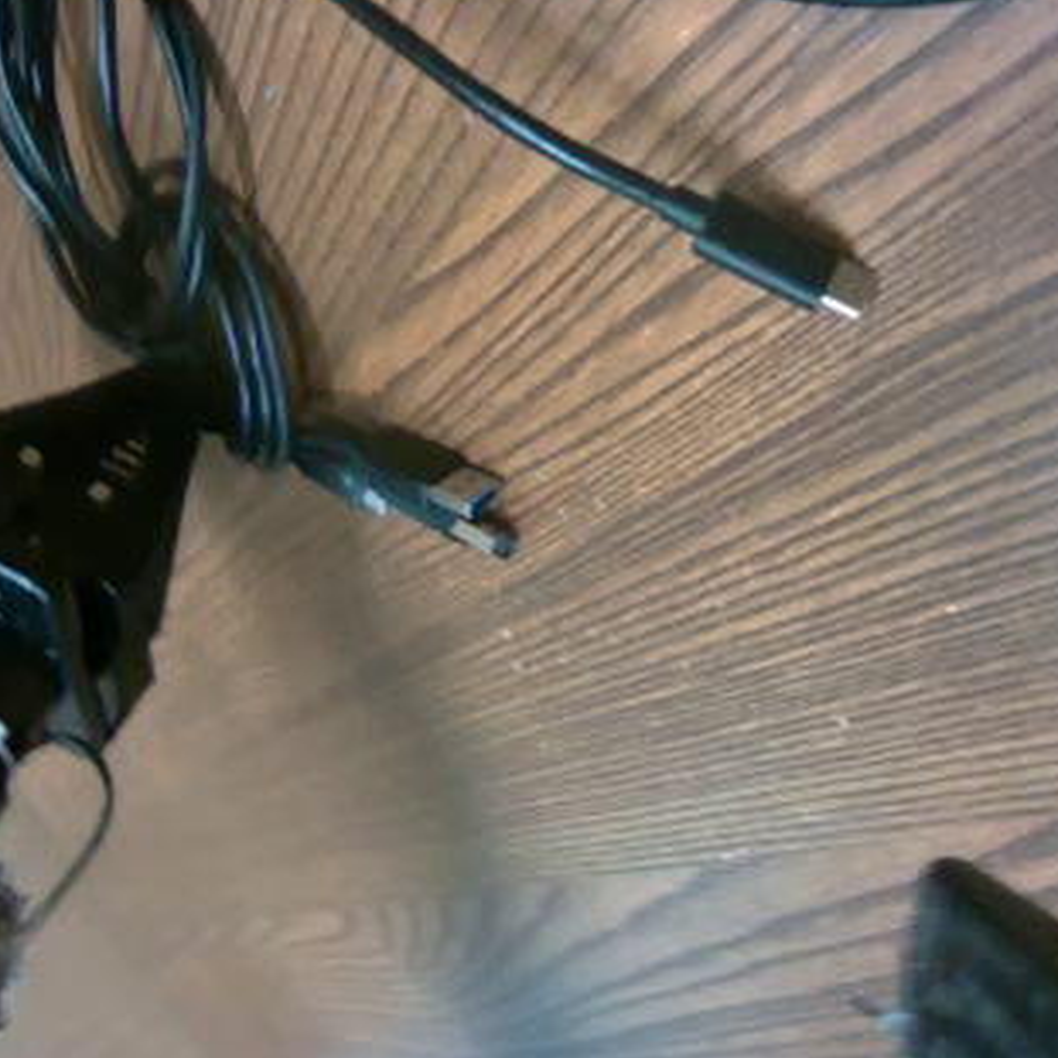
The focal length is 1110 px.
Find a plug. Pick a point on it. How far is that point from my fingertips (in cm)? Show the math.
Where the fingertips would meet: pixel (469, 909), depth ≈ 9.5 cm
Plug: pixel (387, 469), depth ≈ 29.3 cm
Forward = object depth - fingertip depth = 29.3 - 9.5 = 19.8 cm
Right of the fingertips ≈ -2.2 cm
Down from the fingertips ≈ -4.3 cm
Distance = sqrt(forward^2 + right^2 + down^2) = sqrt(19.8^2 + (-2.2)^2 + (-4.3)^2) = 20.4 cm
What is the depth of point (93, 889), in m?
0.849
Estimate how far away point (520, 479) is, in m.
0.267
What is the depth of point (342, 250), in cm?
27.1
